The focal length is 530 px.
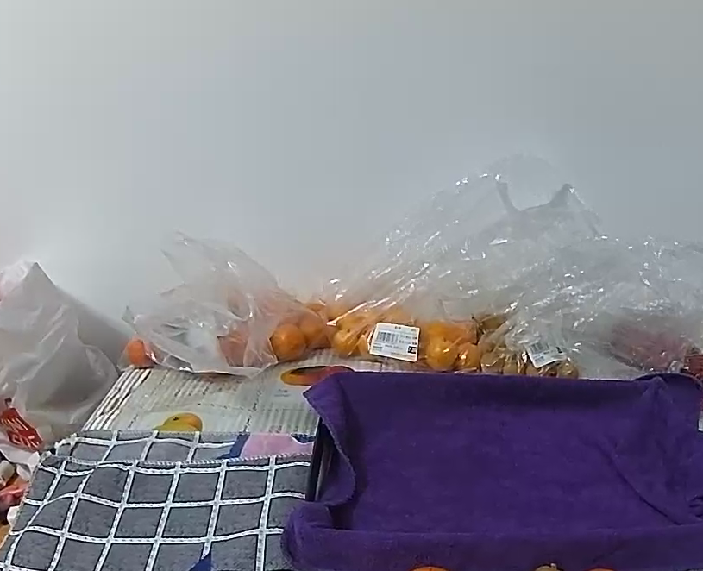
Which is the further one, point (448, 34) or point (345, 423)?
point (448, 34)

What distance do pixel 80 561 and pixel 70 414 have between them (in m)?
0.33

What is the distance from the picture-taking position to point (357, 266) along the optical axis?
622mm

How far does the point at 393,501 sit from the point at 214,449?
173mm

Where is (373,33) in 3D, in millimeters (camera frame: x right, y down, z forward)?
(12, -298, 572)

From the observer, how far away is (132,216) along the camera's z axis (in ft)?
2.18

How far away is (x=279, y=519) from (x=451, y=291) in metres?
0.33

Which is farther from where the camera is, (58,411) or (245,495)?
(58,411)

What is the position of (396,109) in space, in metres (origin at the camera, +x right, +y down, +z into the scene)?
(0.044, -0.209, 0.599)

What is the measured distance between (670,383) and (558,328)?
0.14 metres

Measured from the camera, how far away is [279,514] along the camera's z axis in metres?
0.36

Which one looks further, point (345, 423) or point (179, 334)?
point (179, 334)

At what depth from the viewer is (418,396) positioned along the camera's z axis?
482mm

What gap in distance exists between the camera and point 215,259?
47.6cm

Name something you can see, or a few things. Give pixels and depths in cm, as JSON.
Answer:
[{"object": "purple towel-lined tray", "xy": [516, 467], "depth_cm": 40.3}]

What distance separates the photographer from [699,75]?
0.54m

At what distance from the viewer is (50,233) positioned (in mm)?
678

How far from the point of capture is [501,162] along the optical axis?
0.61 m
